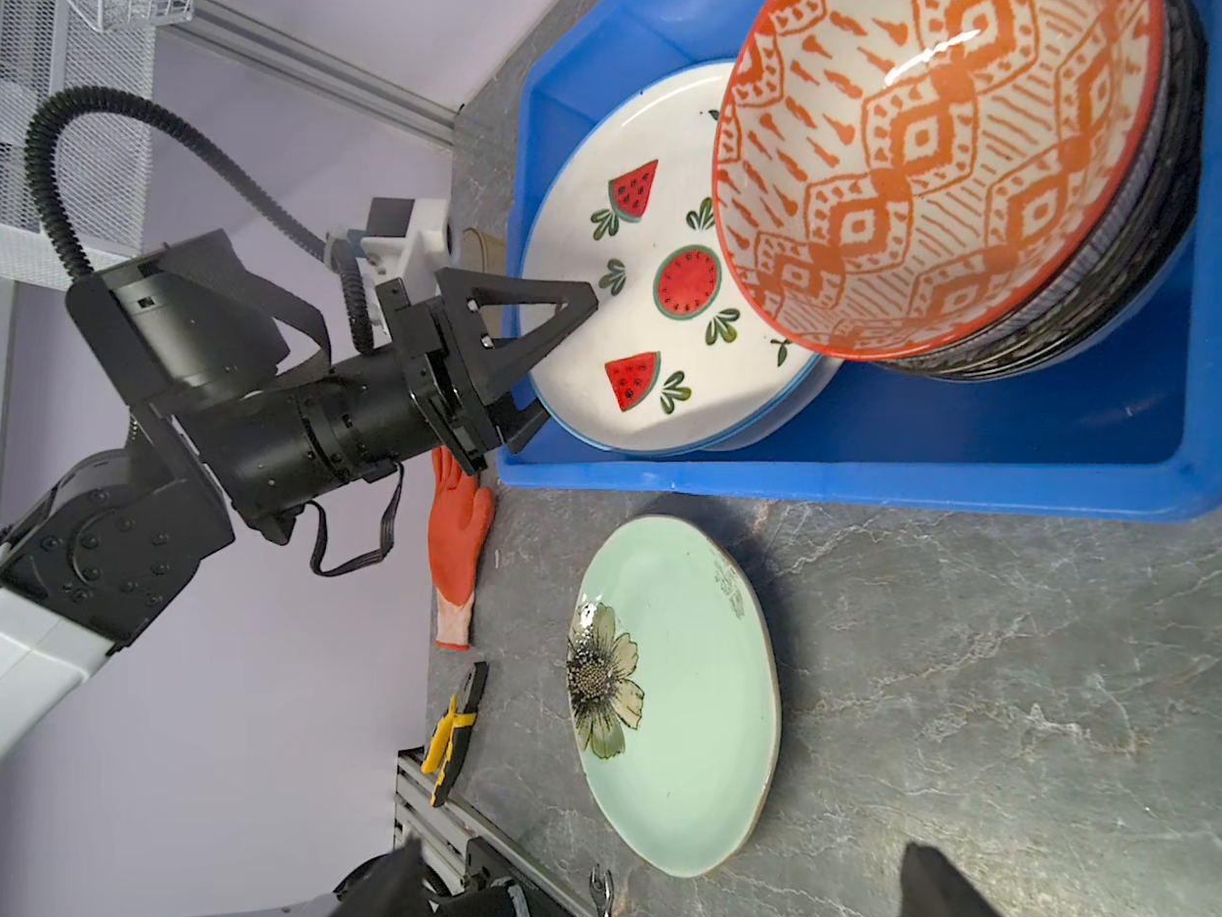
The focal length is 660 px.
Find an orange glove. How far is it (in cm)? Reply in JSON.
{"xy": [466, 503], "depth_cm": 65.3}
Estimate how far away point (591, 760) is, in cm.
45.4
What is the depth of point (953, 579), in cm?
28.7
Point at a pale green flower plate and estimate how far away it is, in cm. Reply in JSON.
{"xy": [673, 694], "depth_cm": 40.8}
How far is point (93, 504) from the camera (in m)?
0.289
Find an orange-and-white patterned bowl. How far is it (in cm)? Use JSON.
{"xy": [947, 76], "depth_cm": 20.7}
